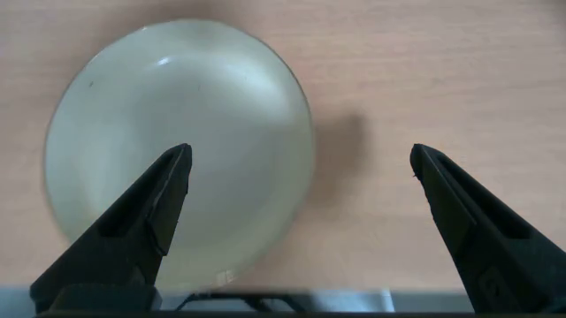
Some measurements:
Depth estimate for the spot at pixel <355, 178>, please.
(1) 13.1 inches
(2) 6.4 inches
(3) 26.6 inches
2
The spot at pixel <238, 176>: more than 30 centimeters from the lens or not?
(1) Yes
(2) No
2
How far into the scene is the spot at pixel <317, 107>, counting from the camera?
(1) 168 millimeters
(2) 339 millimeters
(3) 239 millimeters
1
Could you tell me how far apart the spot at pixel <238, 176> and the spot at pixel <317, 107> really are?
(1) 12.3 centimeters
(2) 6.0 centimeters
2
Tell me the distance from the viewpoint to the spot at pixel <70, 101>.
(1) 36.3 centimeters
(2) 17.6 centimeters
2
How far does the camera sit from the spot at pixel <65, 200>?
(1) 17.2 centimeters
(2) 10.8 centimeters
1
